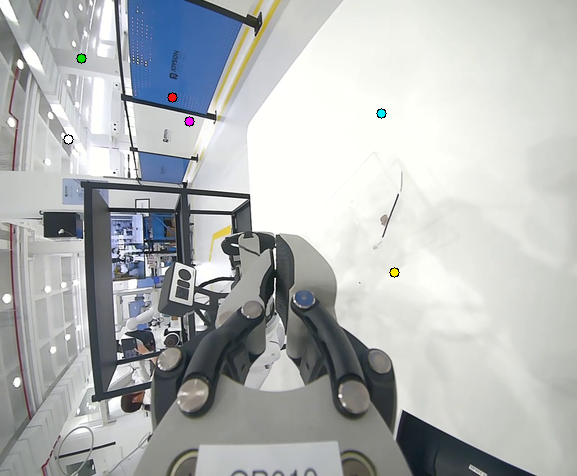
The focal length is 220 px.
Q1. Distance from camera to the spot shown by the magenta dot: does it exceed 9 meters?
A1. No.

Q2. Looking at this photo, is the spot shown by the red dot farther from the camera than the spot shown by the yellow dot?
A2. Yes.

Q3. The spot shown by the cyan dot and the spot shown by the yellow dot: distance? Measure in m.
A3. 0.21 meters.

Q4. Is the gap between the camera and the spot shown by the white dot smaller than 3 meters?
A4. No.

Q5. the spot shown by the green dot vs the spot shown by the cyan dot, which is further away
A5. The spot shown by the green dot.

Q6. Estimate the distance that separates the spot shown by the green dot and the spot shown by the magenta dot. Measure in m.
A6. 2.32 meters.

